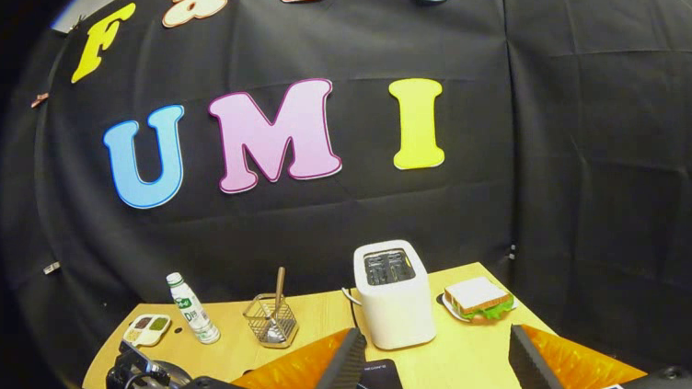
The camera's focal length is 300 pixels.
Along the camera's viewing axis, the sandwich at pixel (474, 296) is 52.4 cm out.
Along the camera's viewing axis, the surface at (622, 229) is 54.2 cm out.
Along the camera's viewing axis, the surface at (433, 217) is 96.7 cm out.
Along the camera's viewing axis, the surface at (590, 89) is 59.6 cm out.
Along the camera's viewing axis, the surface at (311, 211) is 91.8 cm out.
Along the camera's viewing axis, the surface at (592, 299) is 64.3 cm out.
